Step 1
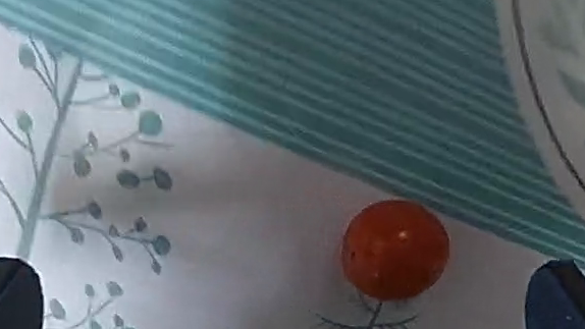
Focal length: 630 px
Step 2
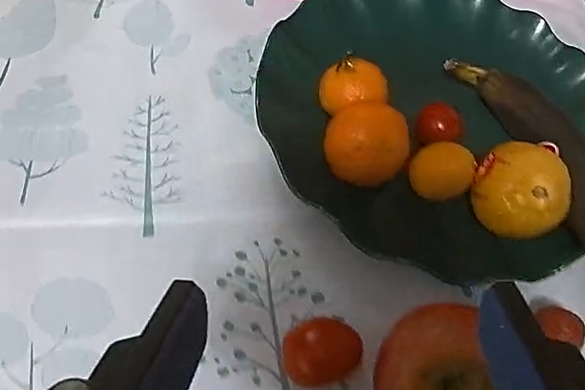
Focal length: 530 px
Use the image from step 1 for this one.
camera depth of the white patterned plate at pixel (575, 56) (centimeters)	18.5
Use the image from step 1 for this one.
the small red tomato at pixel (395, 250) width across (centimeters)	3.0
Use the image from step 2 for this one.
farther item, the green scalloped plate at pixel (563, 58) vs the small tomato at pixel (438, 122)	green scalloped plate
